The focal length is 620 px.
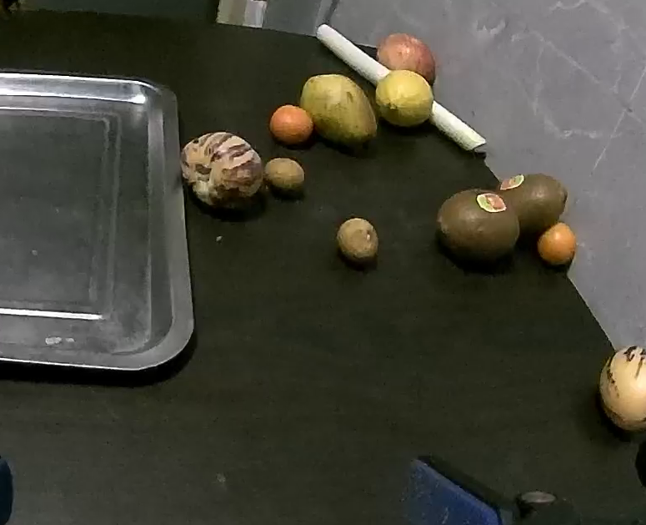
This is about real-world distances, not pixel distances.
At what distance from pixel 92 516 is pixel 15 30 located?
1.712 feet

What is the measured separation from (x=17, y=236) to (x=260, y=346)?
0.163 meters

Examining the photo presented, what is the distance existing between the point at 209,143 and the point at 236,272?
86 mm

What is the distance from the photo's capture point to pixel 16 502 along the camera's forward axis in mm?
226

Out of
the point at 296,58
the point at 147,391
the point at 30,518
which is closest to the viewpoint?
the point at 30,518

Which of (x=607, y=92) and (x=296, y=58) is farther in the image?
(x=296, y=58)

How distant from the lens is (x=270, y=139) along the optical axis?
50.7 cm

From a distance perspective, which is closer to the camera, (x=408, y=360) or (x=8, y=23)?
(x=408, y=360)

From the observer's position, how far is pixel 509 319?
0.428 m

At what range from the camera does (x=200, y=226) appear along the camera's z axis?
399mm

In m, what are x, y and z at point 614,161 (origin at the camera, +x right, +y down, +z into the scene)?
(0.237, -0.083, 0.456)

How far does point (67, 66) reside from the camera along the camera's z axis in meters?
0.518

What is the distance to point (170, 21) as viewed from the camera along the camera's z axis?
649 mm

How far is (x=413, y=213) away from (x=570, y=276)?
0.150 meters

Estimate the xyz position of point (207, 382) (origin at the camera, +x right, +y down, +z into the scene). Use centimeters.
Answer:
(-5.8, 6.1, 30.8)

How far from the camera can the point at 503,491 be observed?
31.4 cm

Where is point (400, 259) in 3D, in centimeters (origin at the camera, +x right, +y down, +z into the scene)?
(5.5, -0.2, 43.9)

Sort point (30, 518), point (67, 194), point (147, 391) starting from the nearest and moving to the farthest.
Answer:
point (30, 518) < point (147, 391) < point (67, 194)

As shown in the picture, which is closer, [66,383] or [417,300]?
[66,383]

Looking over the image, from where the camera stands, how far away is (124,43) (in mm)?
578

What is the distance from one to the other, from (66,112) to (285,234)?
8.20 inches

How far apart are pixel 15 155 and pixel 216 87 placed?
0.213m

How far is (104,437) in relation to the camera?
0.870 feet
